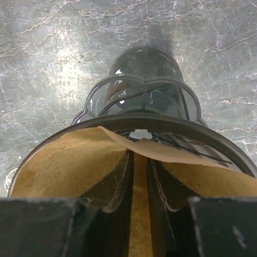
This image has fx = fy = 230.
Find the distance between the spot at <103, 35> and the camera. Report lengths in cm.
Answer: Approx. 25.6 centimeters.
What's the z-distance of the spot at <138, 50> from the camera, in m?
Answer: Approx. 0.259 meters.
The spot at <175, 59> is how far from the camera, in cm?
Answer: Approx. 26.1 centimeters.
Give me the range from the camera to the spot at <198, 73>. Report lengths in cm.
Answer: Approx. 26.7 centimeters.
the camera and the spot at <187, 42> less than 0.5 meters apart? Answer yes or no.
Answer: Yes.
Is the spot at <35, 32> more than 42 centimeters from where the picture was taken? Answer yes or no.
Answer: No.
